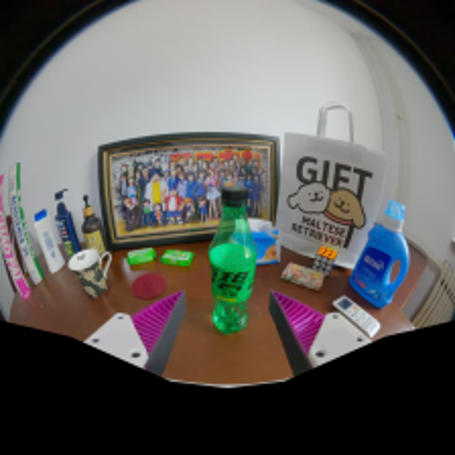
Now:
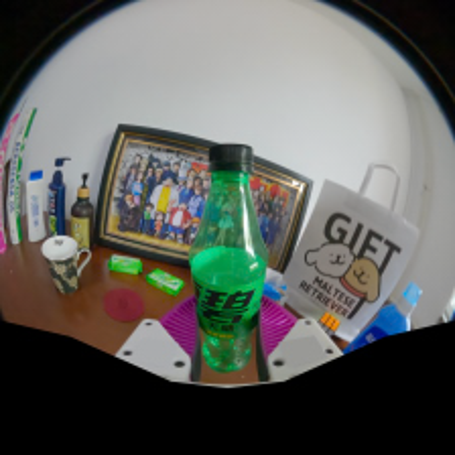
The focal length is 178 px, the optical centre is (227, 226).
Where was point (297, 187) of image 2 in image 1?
[266, 147]
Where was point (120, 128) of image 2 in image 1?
[101, 149]
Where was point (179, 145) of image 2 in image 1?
[155, 144]
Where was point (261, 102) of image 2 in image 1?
[212, 85]
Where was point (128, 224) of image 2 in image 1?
[134, 223]
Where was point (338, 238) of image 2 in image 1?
[310, 178]
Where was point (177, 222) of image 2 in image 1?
[173, 207]
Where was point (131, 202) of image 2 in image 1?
[130, 204]
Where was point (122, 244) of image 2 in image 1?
[133, 241]
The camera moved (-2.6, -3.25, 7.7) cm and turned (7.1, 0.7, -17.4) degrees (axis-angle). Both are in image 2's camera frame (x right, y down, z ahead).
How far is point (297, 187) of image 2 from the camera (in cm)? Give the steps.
Same point in image 1: (266, 147)
Lens distortion: too large to triangulate
Depth by eye ≈ 52.5 cm
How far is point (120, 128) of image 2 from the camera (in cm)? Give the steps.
Same point in image 1: (101, 149)
Lens distortion: too large to triangulate
Depth by eye ≈ 36.1 cm
